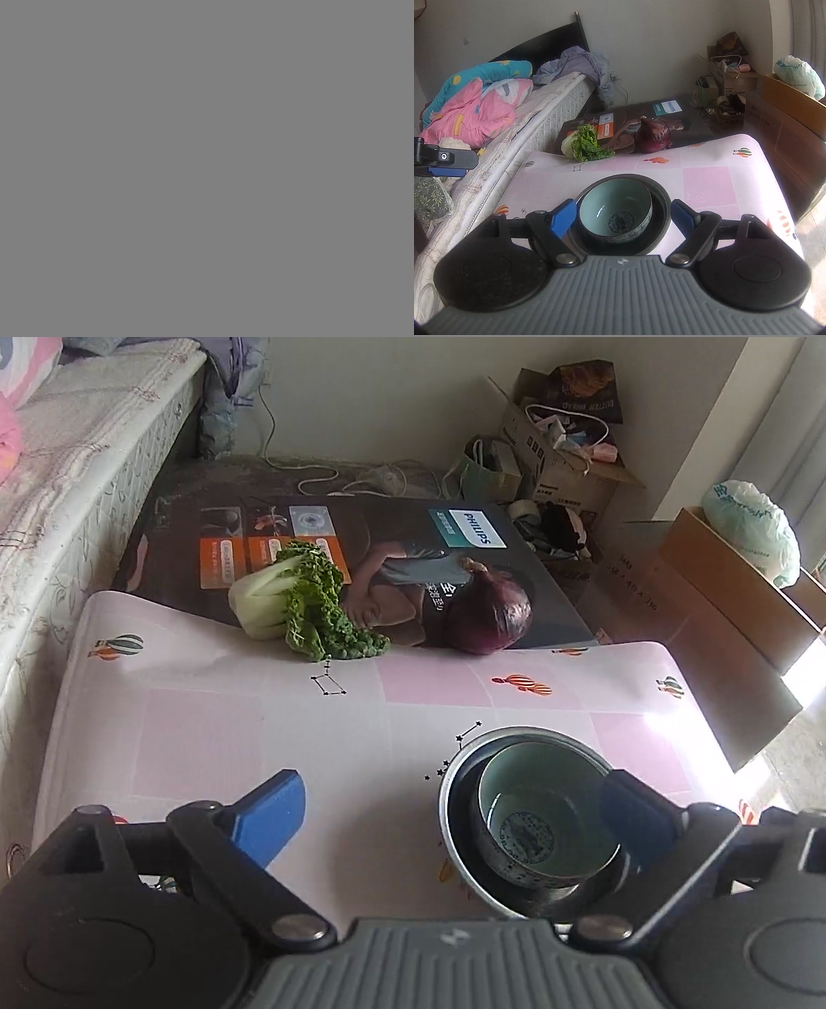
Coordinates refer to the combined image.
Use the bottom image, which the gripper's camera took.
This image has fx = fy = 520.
depth gap the spot at (488, 539) vs the leafy cabbage located at (303, 609) (centimeters): 29
3D dist the red onion located at (490, 613) to the leafy cabbage located at (303, 609) (centimeters): 20
closer to viewer the pink tablecloth located at (206, 725) vs the red onion located at (490, 613): pink tablecloth
depth at the dark printed box located at (379, 530) (centimeters): 73
